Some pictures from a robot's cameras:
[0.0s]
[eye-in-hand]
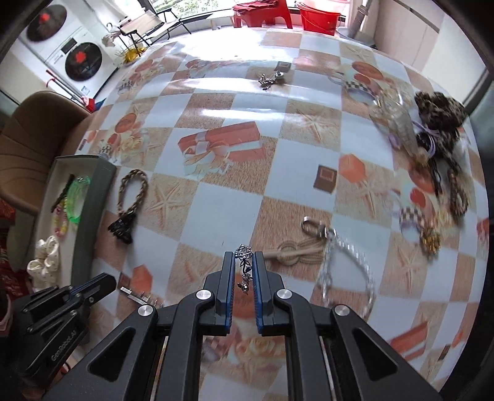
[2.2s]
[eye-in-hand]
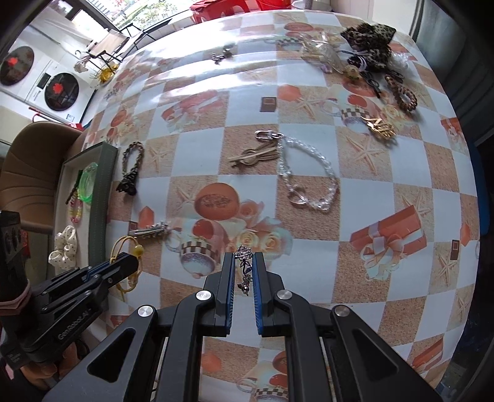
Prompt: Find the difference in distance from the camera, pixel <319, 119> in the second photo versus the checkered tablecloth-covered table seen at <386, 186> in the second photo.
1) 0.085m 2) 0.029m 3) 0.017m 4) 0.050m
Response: 2

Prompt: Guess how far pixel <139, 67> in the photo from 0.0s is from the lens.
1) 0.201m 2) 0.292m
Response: 2

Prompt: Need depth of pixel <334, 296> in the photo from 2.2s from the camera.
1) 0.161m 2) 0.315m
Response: 1

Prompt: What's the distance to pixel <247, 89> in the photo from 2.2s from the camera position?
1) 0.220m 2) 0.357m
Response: 1

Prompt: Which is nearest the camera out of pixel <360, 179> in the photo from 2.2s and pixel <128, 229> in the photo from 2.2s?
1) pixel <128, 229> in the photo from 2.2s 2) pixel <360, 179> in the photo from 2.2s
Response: 2

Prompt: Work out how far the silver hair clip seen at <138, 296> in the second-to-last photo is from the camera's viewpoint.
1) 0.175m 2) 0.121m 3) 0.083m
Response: 1

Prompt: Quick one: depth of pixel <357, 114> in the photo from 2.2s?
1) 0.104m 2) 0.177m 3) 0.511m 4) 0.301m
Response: 2

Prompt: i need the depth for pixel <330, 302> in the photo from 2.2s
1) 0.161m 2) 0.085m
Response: 1

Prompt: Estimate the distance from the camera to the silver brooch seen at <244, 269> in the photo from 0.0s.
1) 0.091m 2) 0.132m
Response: 2

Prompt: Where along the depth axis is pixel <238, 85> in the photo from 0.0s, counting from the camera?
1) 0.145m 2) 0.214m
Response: 2

